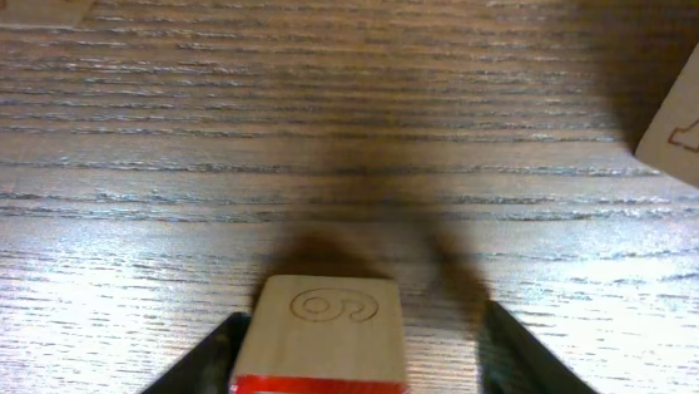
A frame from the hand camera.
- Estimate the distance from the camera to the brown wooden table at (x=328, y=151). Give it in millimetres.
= 84
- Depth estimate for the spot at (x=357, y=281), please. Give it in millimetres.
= 93
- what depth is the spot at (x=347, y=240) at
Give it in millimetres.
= 91
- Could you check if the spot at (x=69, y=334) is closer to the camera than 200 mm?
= yes
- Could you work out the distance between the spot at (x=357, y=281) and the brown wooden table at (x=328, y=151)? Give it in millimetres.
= 31
